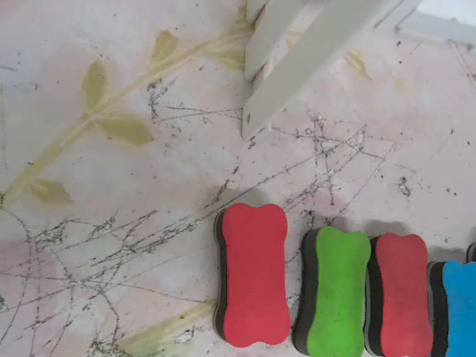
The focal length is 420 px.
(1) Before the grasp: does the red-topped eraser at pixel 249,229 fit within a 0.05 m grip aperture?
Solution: yes
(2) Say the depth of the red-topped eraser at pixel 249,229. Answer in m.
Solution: 0.23 m
